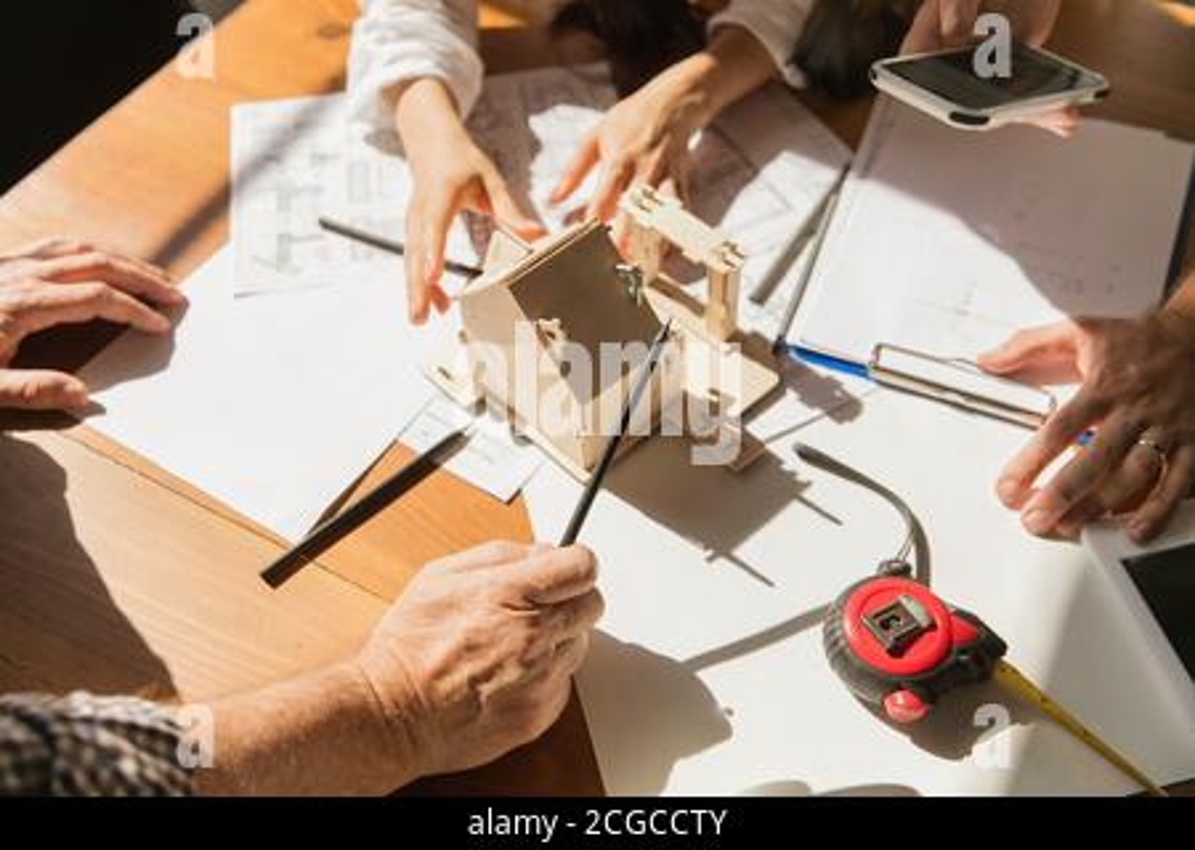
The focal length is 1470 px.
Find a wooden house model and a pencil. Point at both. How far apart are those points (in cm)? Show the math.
Wooden house model: at (604, 333), depth: about 69.6 cm
Pencil: at (614, 439), depth: about 69.5 cm
Offset in the image plane: about 5.0 cm
Depth offset = 69.6 - 69.5 = 0.1 cm
Distance = sqrt(offset in the image plane^2 + depth offset^2) = sqrt(5.0^2 + 0.1^2) = 5.0 cm
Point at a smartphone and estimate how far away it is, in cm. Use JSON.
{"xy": [981, 94], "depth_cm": 76.3}
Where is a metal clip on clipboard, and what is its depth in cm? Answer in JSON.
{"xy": [959, 386], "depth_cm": 76.3}
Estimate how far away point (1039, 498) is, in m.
0.711
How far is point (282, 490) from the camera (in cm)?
73.6
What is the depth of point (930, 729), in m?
0.660
